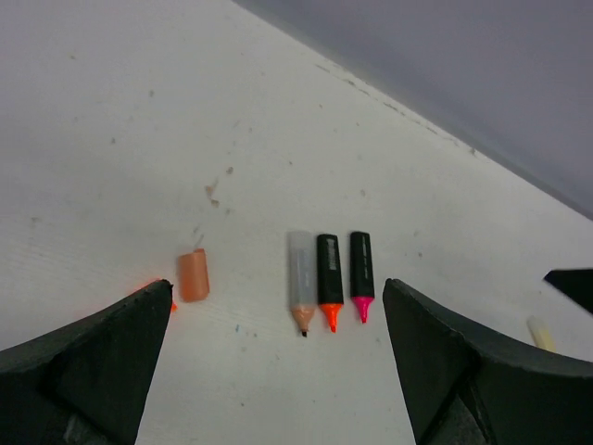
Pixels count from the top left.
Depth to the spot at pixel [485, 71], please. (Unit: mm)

461

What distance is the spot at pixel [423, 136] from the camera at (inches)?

20

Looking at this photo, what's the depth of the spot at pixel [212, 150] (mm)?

355

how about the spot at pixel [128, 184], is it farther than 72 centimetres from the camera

No.

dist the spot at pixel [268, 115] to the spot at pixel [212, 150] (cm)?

8

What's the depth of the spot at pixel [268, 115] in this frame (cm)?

40

